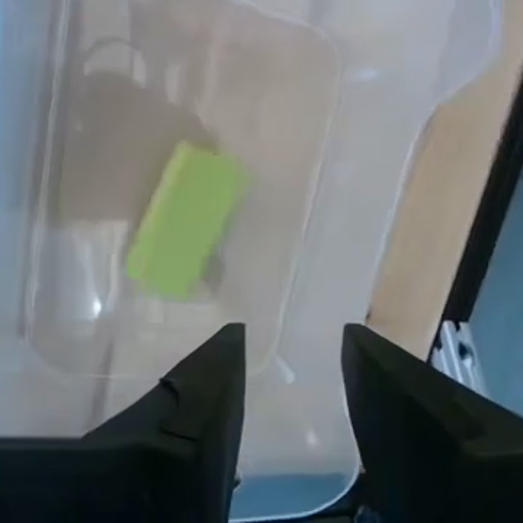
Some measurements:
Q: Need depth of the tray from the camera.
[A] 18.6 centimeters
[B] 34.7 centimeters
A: [A]
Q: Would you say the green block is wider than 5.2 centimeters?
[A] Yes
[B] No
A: [B]
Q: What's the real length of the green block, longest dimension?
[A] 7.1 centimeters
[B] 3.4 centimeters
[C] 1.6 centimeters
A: [A]
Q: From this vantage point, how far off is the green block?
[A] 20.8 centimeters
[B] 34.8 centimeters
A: [A]
